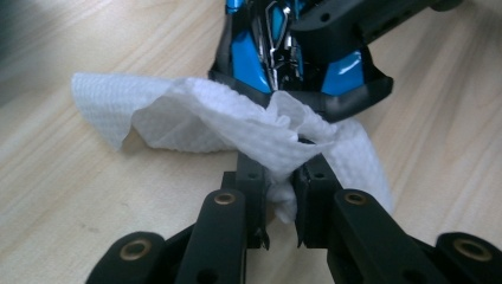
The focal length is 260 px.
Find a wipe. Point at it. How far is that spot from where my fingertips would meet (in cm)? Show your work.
Where the fingertips would meet: at (273, 159), depth ≈ 11.4 cm
Wipe: at (206, 120), depth ≈ 7.5 cm
Ahead = object depth − fingertip depth = 7.5 − 11.4 = -3.9 cm
Right of the fingertips ≈ -2.3 cm
Down from the fingertips ≈ -1.4 cm
Total distance = √(ahead² + right² + down²) = √((-3.9)² + (-2.3)² + (-1.4)²) = 4.7 cm
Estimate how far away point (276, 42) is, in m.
0.107
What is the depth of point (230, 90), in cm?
7.8
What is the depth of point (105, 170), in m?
0.111
